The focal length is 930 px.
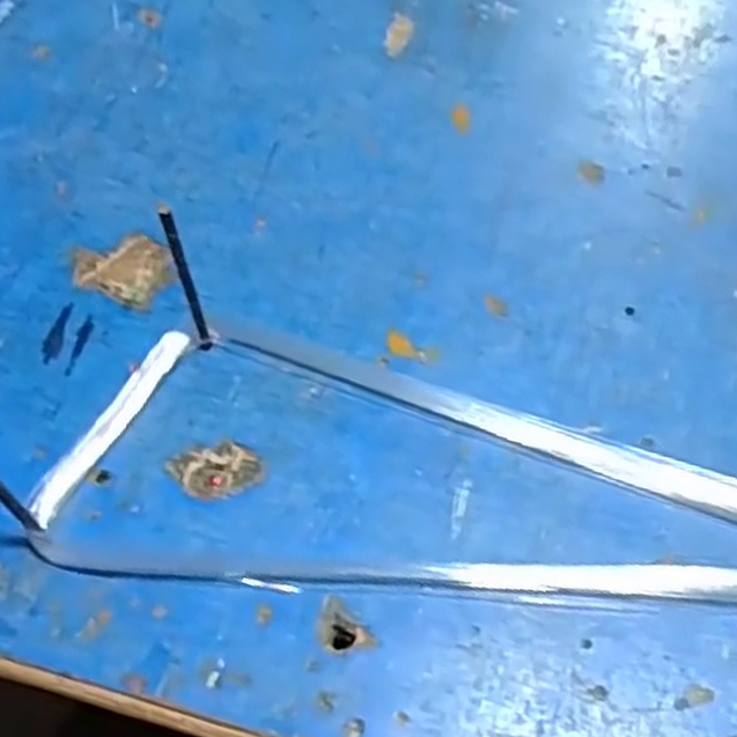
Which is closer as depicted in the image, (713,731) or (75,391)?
(713,731)

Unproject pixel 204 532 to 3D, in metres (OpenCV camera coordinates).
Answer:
(-0.055, 0.055, 0.312)

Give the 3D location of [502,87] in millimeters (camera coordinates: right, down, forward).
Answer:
(59, -123, 407)

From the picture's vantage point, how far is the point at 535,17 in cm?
42.7

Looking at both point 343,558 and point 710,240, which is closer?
point 343,558

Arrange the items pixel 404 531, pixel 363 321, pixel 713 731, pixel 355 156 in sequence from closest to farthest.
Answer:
pixel 713 731 < pixel 404 531 < pixel 363 321 < pixel 355 156

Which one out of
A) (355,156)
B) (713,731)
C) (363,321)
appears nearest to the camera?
(713,731)

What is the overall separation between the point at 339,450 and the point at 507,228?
115mm

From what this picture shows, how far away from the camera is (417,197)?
14.80 inches

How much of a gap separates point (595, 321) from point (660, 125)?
106 mm

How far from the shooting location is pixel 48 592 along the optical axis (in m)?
0.303

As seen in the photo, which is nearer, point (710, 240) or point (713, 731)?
point (713, 731)

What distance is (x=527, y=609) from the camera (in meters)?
0.294

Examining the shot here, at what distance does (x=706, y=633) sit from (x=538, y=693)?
57 mm

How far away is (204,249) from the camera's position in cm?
36.4

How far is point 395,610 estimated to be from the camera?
0.296 metres

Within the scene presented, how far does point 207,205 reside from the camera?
0.379 m

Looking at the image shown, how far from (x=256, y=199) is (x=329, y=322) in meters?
0.067

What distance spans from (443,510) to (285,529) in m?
0.054

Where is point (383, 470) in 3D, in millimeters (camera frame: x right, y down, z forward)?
(5, 35, 319)

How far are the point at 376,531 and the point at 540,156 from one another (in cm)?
17.6

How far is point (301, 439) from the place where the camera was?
327 mm

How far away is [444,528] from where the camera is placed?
0.309 metres
